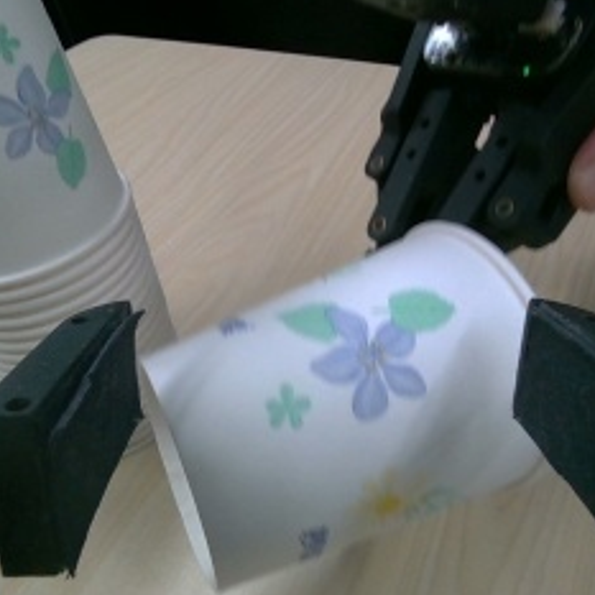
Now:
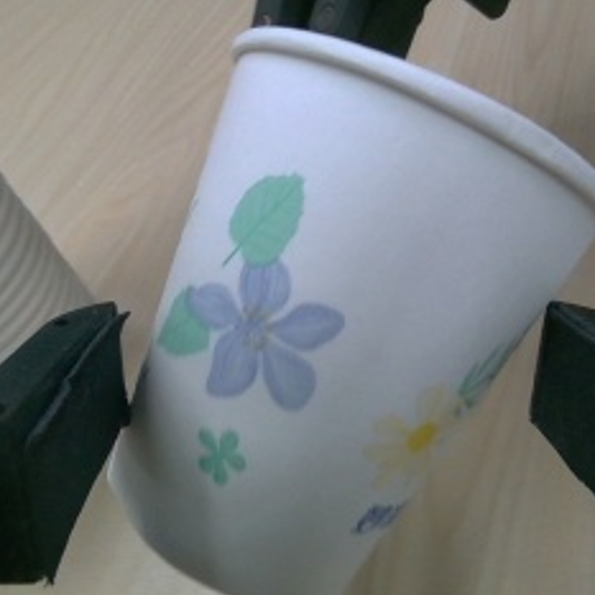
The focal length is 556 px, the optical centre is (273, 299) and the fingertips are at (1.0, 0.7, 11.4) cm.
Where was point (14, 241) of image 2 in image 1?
[147, 295]
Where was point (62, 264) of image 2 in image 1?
[166, 314]
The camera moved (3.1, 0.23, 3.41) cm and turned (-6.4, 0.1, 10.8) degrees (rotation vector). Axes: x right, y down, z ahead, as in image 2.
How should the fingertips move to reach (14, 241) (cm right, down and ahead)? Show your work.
Match in image 1: (147, 295)
Lens distortion: small
With the camera's turn undone = (147, 295) rotated by (6.4, -0.1, -10.8) degrees = (141, 257)
Parallax in x = 141 - 14 = 127 px
Pixels from centre = 141 - 273 = -132 px
Depth = (focal length * move right - pixels from centre * move ahead) / parallax = (556 * 3.1 - (-132) * 3.41) / 127 = (1723.6 - (-450.12)) / 127 = 2173.72 / 127 = 17.1 cm
Right of the camera = (x - centre x) * depth / focal length = (14 - 273) * 17.1 / 556 = -8.0 cm
Down from the camera = (y - centre y) * depth / focal length = (241 - 299) * 17.1 / 556 = -1.8 cm
Offset = (right, down, depth) - fingertips = (-8.0, -1.8, 17.1) - (1.0, 0.7, 11.4) = (-9.0, -2.5, 5.7) cm
Is that point where the fingertips would close? no
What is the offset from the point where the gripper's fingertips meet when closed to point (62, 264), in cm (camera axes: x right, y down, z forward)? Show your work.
Match in image 1: (166, 314)
Lens distortion: small
With the camera's turn undone = (166, 314) rotated by (6.4, -0.1, -10.8) degrees = (164, 272)
Parallax in x = 164 - 62 = 102 px
Pixels from centre = 164 - 273 = -109 px
Depth = (focal length * move right - pixels from centre * move ahead) / parallax = (556 * 3.1 - (-109) * 3.41) / 102 = (1723.6 - (-371.69)) / 102 = 2095.29 / 102 = 20.5 cm
Right of the camera = (x - centre x) * depth / focal length = (62 - 273) * 20.5 / 556 = -7.8 cm
Down from the camera = (y - centre y) * depth / focal length = (264 - 299) * 20.5 / 556 = -1.3 cm
Offset = (right, down, depth) - fingertips = (-7.8, -1.3, 20.5) - (1.0, 0.7, 11.4) = (-8.8, -2.0, 9.1) cm
Is that point where the fingertips would close? no
